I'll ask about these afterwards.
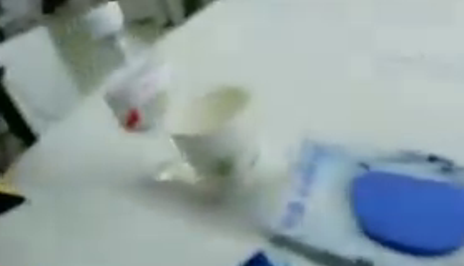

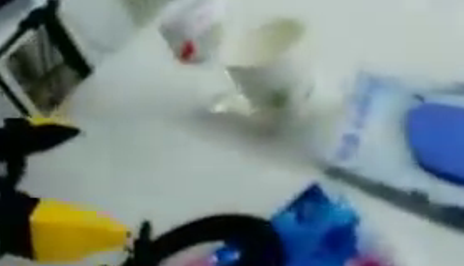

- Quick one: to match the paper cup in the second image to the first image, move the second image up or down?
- Down.
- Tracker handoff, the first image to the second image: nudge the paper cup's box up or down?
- Up.
